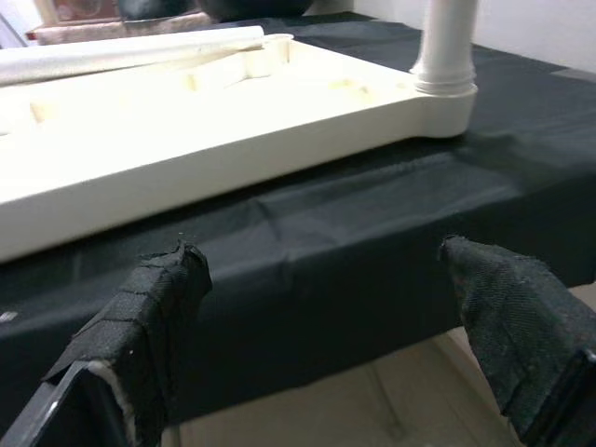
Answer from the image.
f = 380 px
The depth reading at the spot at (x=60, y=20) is 40.4 inches.
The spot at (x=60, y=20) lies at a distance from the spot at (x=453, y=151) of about 46.6 inches.
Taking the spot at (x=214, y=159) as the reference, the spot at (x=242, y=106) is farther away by 6.3 inches.
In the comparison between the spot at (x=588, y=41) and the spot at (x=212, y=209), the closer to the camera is the spot at (x=212, y=209).
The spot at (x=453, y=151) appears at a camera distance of 10.8 inches.
